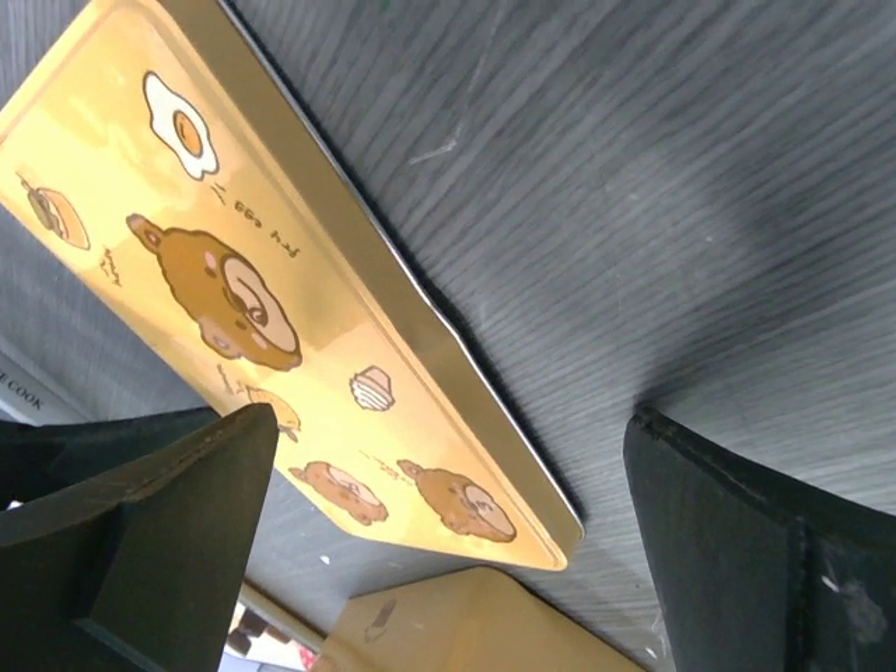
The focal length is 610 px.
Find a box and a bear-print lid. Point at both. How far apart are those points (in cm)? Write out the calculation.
Box: pixel (462, 622), depth ≈ 23.8 cm
Bear-print lid: pixel (149, 154), depth ≈ 13.6 cm
Offset across the image ≈ 16.9 cm
Depth offset = 23.8 − 13.6 = 10.2 cm
Distance = √(offset across the image² + depth offset²) = √(16.9² + 10.2²) = 19.7 cm
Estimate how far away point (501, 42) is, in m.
0.099
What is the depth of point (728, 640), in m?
0.093
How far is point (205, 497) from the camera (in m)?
0.109
